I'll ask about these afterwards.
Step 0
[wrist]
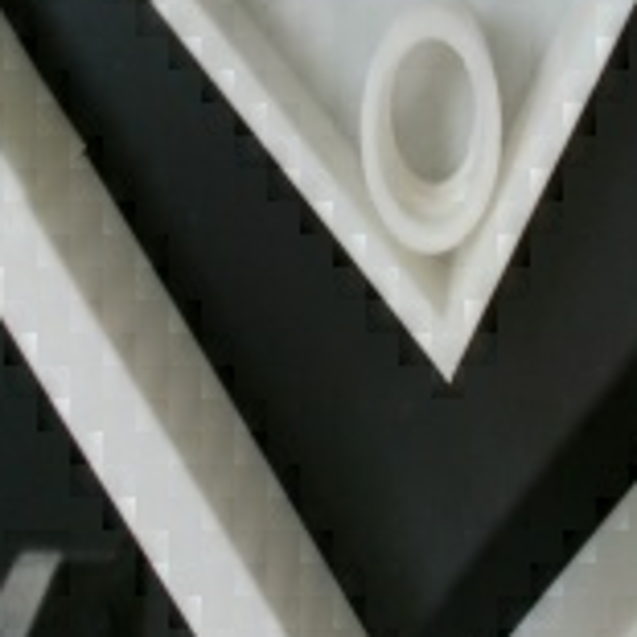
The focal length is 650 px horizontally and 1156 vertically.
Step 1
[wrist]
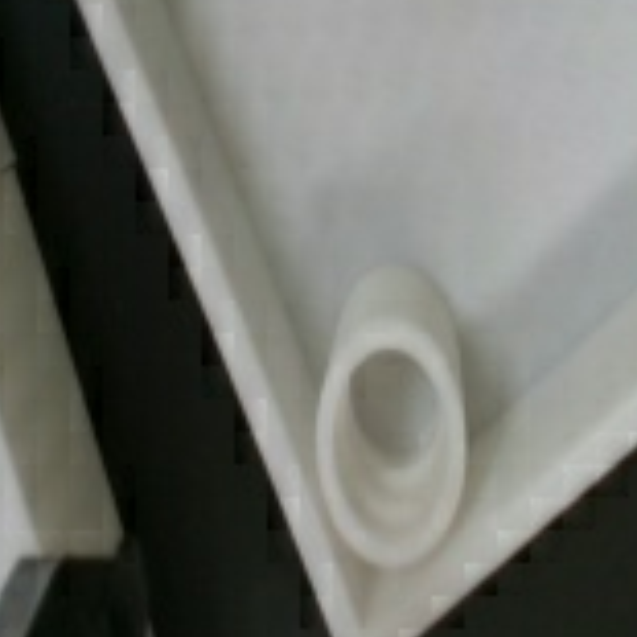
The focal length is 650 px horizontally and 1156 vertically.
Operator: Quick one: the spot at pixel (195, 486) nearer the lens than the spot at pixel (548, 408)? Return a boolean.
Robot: false
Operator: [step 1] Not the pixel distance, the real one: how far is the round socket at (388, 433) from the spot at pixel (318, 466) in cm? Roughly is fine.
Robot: 2
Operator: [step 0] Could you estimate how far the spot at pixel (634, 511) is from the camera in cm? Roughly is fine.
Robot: 17
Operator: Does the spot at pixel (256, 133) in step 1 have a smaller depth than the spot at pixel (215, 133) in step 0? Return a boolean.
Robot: true
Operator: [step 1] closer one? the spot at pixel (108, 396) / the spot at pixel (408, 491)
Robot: spot at pixel (408, 491)
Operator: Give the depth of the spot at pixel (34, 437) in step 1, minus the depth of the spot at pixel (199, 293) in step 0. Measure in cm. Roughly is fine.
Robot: -3
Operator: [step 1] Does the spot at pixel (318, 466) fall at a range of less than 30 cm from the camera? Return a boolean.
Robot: true
